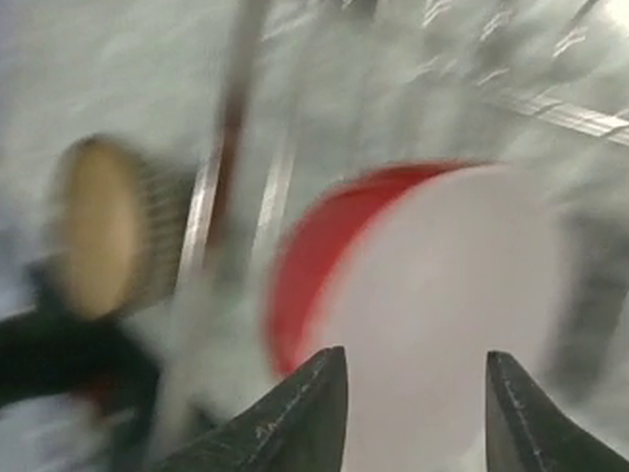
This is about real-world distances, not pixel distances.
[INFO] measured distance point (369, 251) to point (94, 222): 30 cm
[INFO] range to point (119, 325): 59 cm
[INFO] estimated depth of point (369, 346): 24 cm
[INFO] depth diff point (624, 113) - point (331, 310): 5 cm
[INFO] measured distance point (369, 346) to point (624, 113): 14 cm
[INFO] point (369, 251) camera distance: 23 cm
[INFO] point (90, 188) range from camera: 50 cm
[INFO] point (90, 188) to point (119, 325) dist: 13 cm
